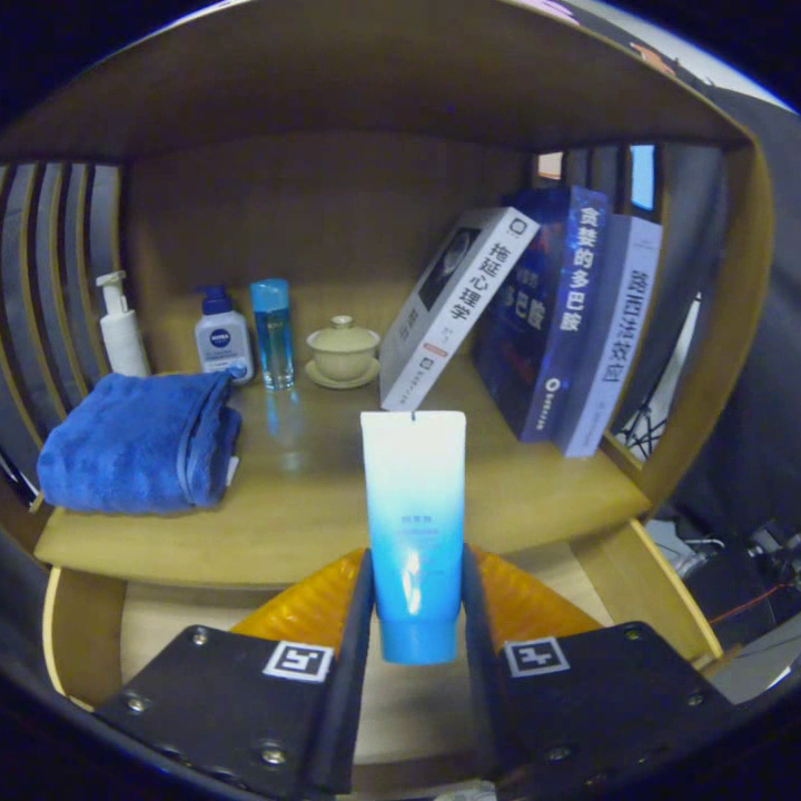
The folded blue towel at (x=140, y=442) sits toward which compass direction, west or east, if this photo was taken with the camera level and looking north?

west

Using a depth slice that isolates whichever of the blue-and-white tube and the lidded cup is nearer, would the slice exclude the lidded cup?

yes

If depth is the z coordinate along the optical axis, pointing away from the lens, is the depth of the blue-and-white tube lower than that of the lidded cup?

yes

